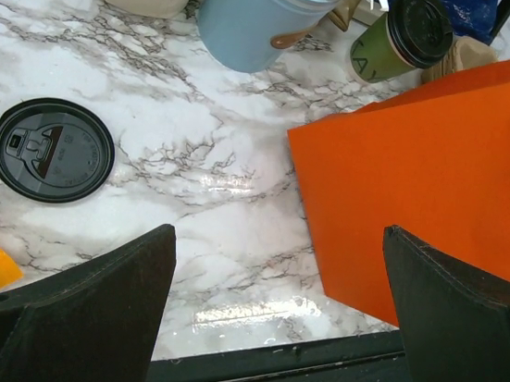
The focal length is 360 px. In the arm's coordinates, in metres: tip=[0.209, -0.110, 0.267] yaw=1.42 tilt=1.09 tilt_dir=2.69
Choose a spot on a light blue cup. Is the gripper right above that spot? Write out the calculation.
Light blue cup: at (260, 8)
Where the gripper would land: (168, 237)
Error right in the picture ≈ 0.048 m
Error up in the picture ≈ 0.196 m
Picture right, in the arm's axes = (cos(yaw), sin(yaw)) = (cos(1.42), sin(1.42)) = (0.150, 0.989)
Picture up, in the arm's axes = (-sin(yaw), cos(yaw)) = (-0.989, 0.150)
Move = error right × picture right + error up × picture up = 0.048 × (0.150, 0.989) + 0.196 × (-0.989, 0.150) = (-0.187, 0.077) m
Goal = tip + move = (0.209, -0.110) + (-0.187, 0.077) = (0.022, -0.033) m
Length of the move = √((-0.187)² + 0.077²) = 0.202 m
Lined up (within 0.02 m)? 0.202 ≥ 0.02, so no
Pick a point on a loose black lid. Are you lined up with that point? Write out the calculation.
Loose black lid: at (55, 149)
Where the gripper would land: (168, 237)
Error right in the picture ≈ -0.104 m
Error up in the picture ≈ 0.078 m
Picture right, in the arm's axes = (cos(yaw), sin(yaw)) = (cos(1.42), sin(1.42)) = (0.150, 0.989)
Picture up, in the arm's axes = (-sin(yaw), cos(yaw)) = (-0.989, 0.150)
Move = error right × picture right + error up × picture up = -0.104 × (0.150, 0.989) + 0.078 × (-0.989, 0.150) = (-0.093, -0.091) m
Goal = tip + move = (0.209, -0.110) + (-0.093, -0.091) = (0.116, -0.201) m
Length of the move = √((-0.093)² + (-0.091)²) = 0.130 m
Lined up (within 0.02 m)? 0.130 ≥ 0.02, so no
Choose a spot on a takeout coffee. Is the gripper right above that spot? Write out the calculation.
Takeout coffee: at (404, 41)
Where the gripper would land: (168, 237)
Error right in the picture ≈ 0.220 m
Error up in the picture ≈ 0.214 m
Picture right, in the arm's axes = (cos(yaw), sin(yaw)) = (cos(1.42), sin(1.42)) = (0.150, 0.989)
Picture up, in the arm's axes = (-sin(yaw), cos(yaw)) = (-0.989, 0.150)
Move = error right × picture right + error up × picture up = 0.220 × (0.150, 0.989) + 0.214 × (-0.989, 0.150) = (-0.179, 0.250) m
Goal = tip + move = (0.209, -0.110) + (-0.179, 0.250) = (0.030, 0.140) m
Length of the move = √((-0.179)² + 0.250²) = 0.307 m
Lined up (within 0.02 m)? 0.307 ≥ 0.02, so no
